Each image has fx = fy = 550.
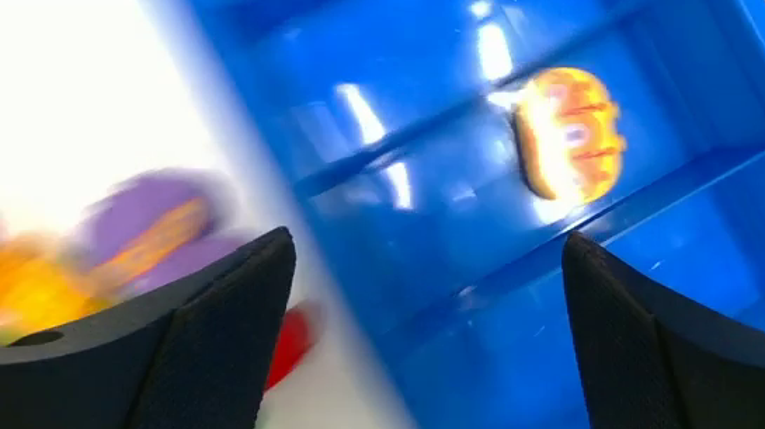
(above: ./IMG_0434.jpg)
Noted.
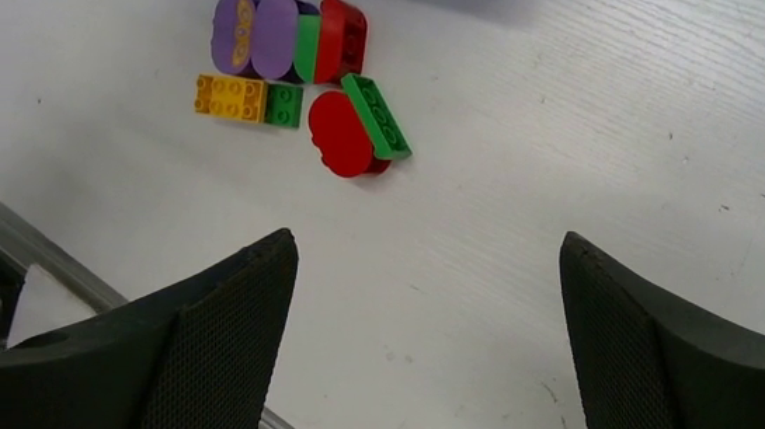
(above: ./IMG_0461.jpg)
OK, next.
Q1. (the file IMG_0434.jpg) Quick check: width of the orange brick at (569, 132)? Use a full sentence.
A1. Edge to edge, the orange brick at (569, 132) spans 5 centimetres.

